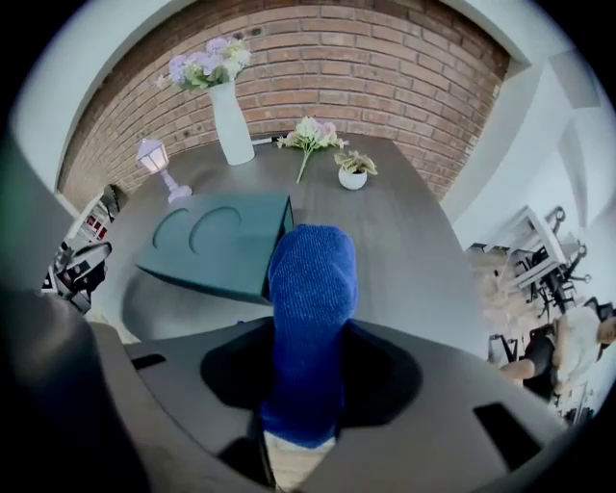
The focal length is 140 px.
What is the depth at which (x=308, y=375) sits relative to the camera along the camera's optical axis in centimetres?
6.5

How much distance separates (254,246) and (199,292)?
13.7cm

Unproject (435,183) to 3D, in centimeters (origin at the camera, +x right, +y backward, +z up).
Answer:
(72.4, -64.8, 37.7)

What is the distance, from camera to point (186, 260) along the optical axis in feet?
0.479

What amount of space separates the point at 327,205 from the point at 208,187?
1.091ft

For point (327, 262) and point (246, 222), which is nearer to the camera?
point (327, 262)

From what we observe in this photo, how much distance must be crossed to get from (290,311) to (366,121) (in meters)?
0.737

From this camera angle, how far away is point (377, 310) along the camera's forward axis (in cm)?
18.2

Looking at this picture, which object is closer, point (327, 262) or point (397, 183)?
point (327, 262)

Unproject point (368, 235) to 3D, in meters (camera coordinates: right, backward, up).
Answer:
(0.101, -0.245, 0.023)

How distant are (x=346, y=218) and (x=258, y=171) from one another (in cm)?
27.8

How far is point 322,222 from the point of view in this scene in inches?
10.23

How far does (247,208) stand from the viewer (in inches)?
7.34

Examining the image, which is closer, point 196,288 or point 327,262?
point 327,262

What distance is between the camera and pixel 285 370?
0.066 meters

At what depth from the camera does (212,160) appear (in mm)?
432

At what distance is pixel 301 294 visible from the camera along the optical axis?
0.264 feet

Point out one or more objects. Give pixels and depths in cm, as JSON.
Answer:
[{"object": "blue knitted cloth", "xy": [311, 288], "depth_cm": 8.2}]
